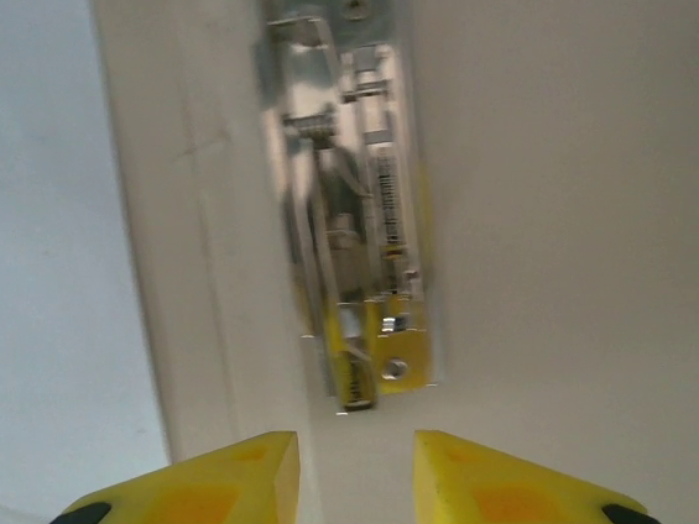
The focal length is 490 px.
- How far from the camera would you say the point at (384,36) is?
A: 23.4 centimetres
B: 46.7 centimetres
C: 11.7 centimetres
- C
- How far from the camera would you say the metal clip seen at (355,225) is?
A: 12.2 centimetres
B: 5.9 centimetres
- A
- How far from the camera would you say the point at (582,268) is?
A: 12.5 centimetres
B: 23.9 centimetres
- A
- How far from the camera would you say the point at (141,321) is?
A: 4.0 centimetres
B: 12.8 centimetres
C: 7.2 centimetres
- B
